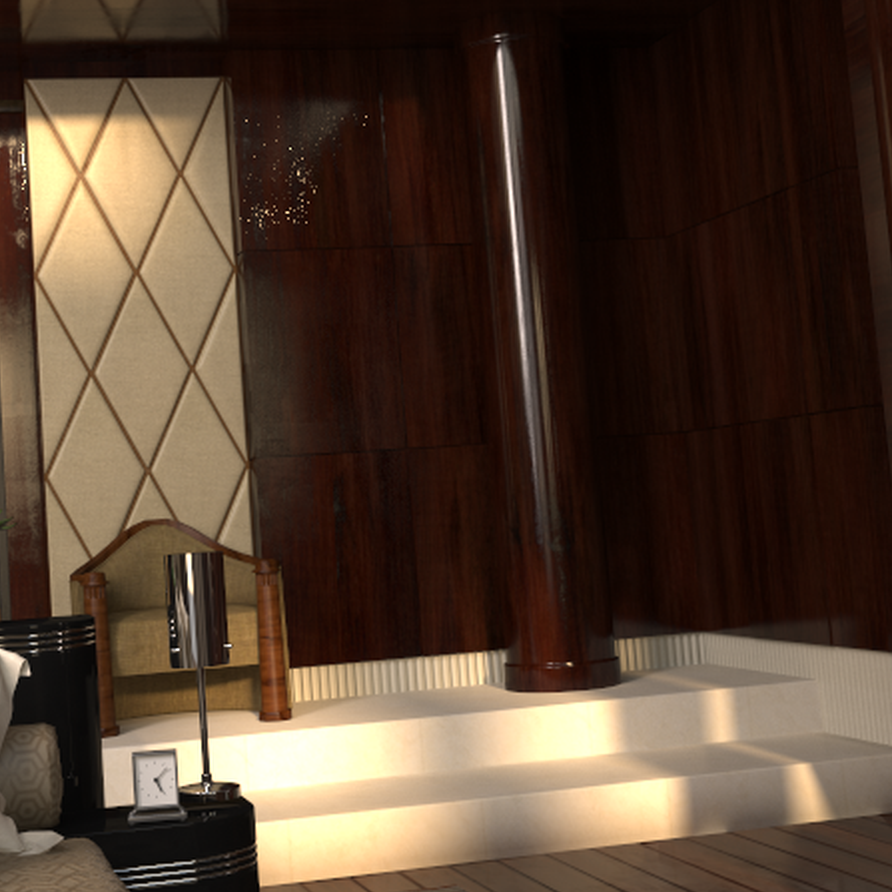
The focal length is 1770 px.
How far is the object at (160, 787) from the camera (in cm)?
267.2
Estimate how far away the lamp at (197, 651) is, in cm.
283.0
